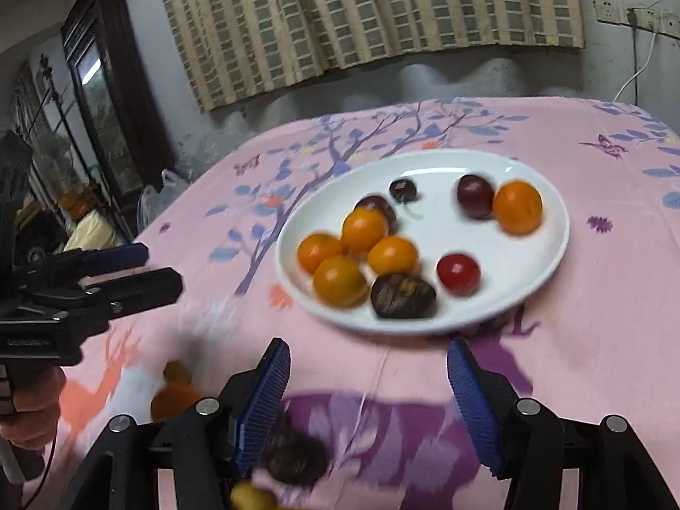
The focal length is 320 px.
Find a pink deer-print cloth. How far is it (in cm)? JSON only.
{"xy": [641, 336], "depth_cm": 15.1}
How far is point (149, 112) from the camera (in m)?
1.200
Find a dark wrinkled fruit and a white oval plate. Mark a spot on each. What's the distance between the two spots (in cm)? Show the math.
Dark wrinkled fruit: at (397, 297), depth ≈ 19.7 cm
White oval plate: at (516, 266), depth ≈ 22.8 cm
Offset across the image ≈ 9.7 cm
Depth offset = 22.8 - 19.7 = 3.1 cm
Distance = √(offset across the image² + depth offset²) = √(9.7² + 3.1²) = 10.2 cm
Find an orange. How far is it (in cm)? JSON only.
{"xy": [516, 207], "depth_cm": 23.7}
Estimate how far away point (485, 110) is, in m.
0.494
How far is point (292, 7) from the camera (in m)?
0.684
